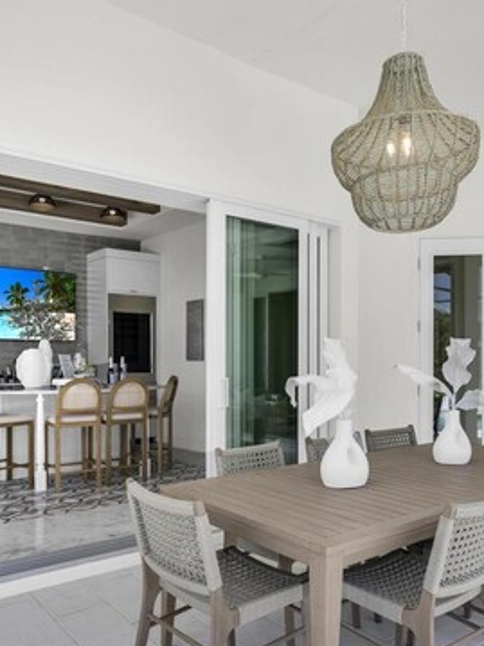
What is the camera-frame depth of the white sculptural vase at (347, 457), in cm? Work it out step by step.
Edges: (343, 417), (343, 489)
Actual size parallel to the image plane ~ 29.0 cm
Apparent size = 489 - 417 = 72 px
Focal length ~ 590 px
Depth = focal length * actual size / apparent size = 590 * 29.0 / 72 = 237.6 cm
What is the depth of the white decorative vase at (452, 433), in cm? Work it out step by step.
Edges: (451, 408), (451, 465)
Actual size parallel to the image plane ~ 28.3 cm
Apparent size = 465 - 408 = 57 px
Depth = focal length * actual size / apparent size = 590 * 28.3 / 57 = 292.9 cm
